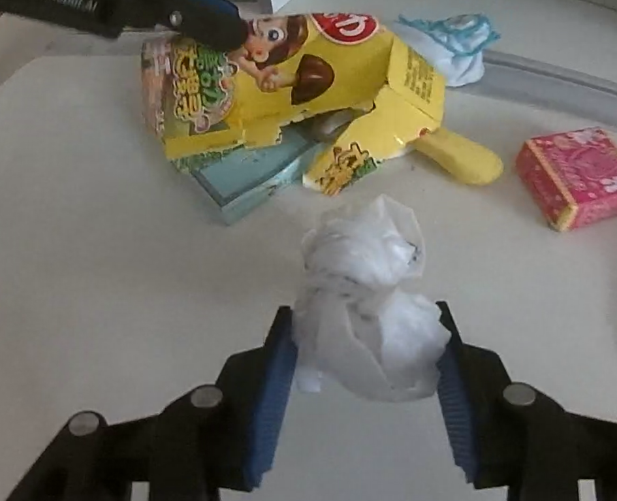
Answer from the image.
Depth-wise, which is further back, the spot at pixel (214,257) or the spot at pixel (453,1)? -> the spot at pixel (453,1)
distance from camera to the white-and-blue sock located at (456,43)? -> 20.6 centimeters
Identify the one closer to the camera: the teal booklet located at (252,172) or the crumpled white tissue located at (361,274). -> the crumpled white tissue
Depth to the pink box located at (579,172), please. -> 15.1 centimeters
